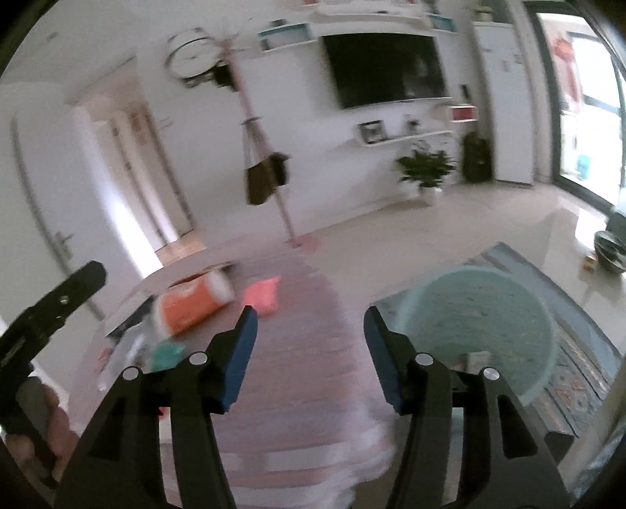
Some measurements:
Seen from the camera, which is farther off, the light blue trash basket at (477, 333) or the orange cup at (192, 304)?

The light blue trash basket.

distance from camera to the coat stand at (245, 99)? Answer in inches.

48.3 in.

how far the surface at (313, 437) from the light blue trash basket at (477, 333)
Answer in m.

0.390 m.

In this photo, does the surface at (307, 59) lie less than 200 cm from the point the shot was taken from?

Yes.

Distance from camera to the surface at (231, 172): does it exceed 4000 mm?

No.

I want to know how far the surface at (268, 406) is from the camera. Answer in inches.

7.6 in.

